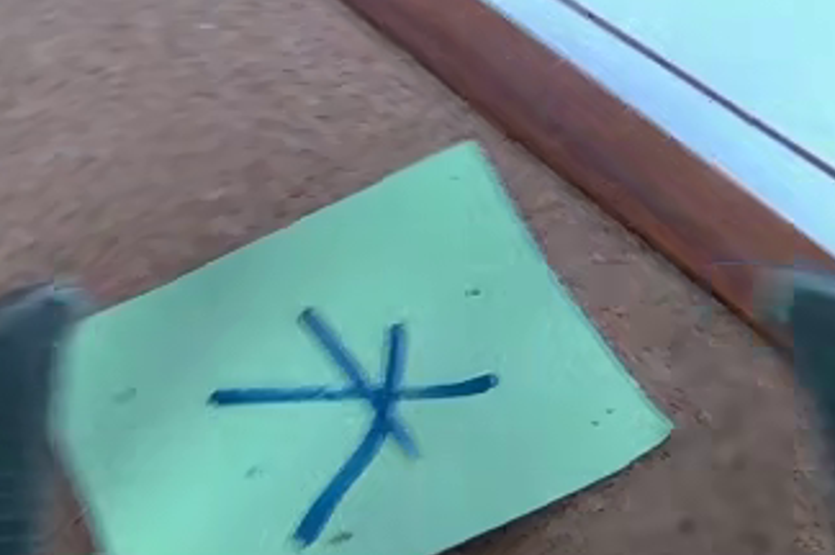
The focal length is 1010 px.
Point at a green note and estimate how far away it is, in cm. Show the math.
Location: (378, 381)
Endpoints: (92, 517), (564, 295)
Size in the image = √((564 - 92)² + (517 - 295)²) = 522 px
Physical size ≈ 7.0 cm
Depth = focal length × physical size / size in the image = 1010 × 7.0 / 522 = 13.5 cm
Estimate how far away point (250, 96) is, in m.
0.171
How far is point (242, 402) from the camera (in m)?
0.133
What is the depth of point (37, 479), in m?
0.089
